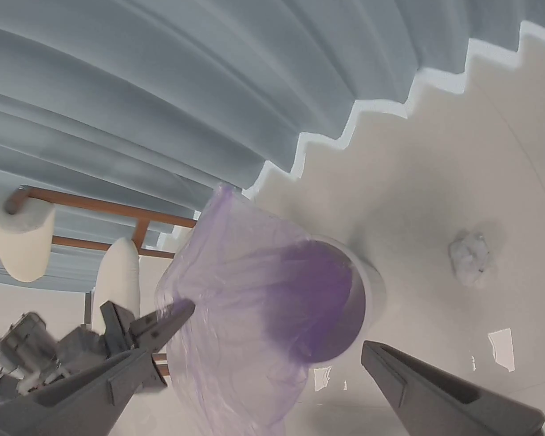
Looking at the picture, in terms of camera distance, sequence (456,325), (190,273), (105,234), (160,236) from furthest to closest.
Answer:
(160,236), (105,234), (456,325), (190,273)

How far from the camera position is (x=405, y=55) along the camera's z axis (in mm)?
455

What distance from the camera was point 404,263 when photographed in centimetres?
49.5

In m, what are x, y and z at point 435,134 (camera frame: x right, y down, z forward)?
(0.417, -0.219, 0.505)

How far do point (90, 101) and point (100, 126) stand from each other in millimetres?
69

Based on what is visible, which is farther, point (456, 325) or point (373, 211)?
point (373, 211)

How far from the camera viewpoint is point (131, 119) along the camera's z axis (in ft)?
1.614

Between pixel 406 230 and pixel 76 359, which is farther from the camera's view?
pixel 406 230

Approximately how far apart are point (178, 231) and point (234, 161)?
2.010 ft

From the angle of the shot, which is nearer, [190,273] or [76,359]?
[76,359]

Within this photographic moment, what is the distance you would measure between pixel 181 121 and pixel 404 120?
61.3 centimetres

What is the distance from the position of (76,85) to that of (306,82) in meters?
0.536

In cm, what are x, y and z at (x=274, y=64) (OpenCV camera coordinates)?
(0.7, -31.6, 42.7)

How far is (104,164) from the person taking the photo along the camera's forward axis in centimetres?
61.7

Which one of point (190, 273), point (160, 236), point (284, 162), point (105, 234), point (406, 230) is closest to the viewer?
point (190, 273)

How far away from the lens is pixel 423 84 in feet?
1.771

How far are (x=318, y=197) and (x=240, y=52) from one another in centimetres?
44.2

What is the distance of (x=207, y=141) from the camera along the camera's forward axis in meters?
0.659

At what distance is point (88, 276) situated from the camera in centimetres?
174.1

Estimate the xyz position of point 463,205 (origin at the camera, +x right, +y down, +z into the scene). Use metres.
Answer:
(0.433, -0.037, 0.436)

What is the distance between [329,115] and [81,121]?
63.5cm

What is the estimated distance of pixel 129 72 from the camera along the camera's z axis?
36.2cm

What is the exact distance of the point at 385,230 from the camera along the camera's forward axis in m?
0.542
